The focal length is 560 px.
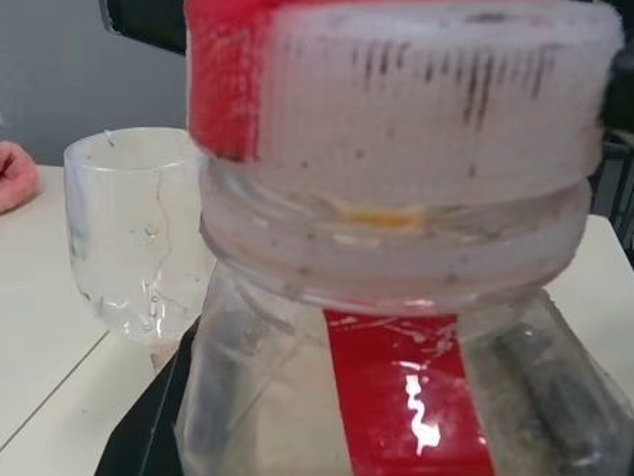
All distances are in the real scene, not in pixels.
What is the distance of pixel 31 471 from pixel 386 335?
306 millimetres

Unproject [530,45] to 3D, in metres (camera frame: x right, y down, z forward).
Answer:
(0.021, -0.019, 0.055)

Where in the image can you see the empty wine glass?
(137, 233)

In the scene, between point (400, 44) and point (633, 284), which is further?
point (633, 284)

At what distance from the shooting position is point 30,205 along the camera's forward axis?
628 millimetres

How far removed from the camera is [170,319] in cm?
25.4

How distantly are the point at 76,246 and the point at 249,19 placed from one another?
0.201 m

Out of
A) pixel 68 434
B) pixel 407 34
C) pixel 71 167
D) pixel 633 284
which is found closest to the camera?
pixel 407 34

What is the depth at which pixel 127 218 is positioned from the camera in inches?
8.77

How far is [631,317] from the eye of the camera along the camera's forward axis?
1.378 feet

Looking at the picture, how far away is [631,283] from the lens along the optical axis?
46.9 centimetres

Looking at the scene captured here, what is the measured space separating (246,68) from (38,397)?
0.350m

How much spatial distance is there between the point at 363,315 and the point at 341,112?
0.021 meters

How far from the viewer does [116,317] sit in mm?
249

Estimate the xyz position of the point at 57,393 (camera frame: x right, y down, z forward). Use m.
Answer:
(-0.163, 0.098, 0.348)

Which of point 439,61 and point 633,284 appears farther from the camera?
point 633,284

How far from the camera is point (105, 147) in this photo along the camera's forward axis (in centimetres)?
23.5

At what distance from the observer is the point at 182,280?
0.246 m
